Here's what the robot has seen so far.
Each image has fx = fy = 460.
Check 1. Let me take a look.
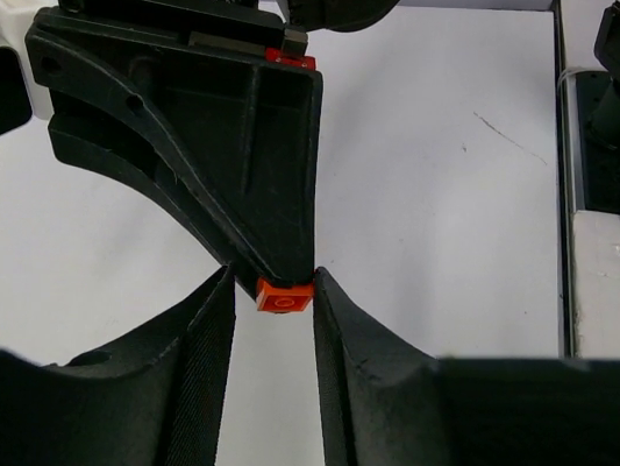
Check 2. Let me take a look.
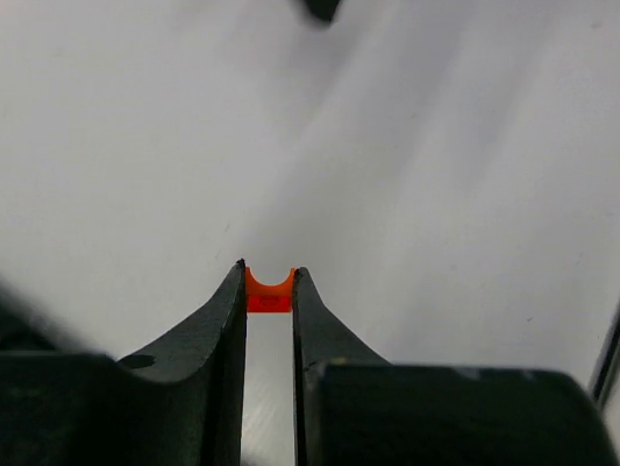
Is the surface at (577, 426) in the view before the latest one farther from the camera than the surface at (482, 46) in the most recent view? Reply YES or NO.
NO.
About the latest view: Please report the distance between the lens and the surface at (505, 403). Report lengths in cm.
3.3
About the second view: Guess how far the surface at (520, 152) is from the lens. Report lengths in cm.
37.2
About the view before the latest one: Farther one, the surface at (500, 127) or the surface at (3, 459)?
surface at (500, 127)
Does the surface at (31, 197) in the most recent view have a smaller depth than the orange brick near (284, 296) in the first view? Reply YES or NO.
NO.
